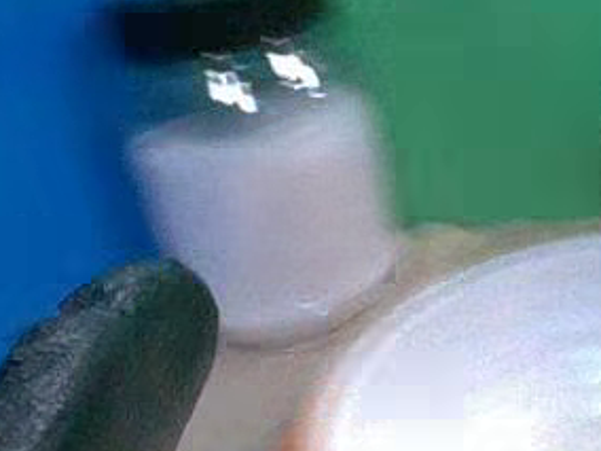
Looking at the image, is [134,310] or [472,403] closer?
[134,310]

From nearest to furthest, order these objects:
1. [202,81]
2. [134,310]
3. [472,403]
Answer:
[134,310] < [472,403] < [202,81]

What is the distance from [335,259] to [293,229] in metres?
0.03

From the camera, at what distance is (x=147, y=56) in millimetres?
341

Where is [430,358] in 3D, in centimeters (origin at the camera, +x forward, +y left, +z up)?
(24.7, -3.8, -3.9)

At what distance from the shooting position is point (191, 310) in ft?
0.32

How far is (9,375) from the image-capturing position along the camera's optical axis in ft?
0.24

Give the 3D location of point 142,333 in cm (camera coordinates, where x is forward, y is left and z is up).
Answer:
(8.3, 1.5, -1.0)

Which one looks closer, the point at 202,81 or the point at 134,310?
the point at 134,310

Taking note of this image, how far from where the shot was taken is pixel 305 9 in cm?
35.1

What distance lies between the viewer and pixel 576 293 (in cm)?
25.3

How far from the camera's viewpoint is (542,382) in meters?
0.25

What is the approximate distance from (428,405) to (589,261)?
0.215 ft

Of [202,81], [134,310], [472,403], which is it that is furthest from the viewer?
[202,81]

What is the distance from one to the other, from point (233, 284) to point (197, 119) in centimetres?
7.1

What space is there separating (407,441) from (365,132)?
7.03 inches

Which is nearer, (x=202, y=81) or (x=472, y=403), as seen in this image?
(x=472, y=403)

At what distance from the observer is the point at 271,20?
0.34 m

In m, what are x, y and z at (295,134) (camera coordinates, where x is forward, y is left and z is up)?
(0.358, 0.001, 0.037)

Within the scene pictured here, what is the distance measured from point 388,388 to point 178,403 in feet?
0.50

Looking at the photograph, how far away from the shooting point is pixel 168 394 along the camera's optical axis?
8.9 cm

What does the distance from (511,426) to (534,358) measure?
0.86 inches

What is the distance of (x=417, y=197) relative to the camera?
17.35 inches
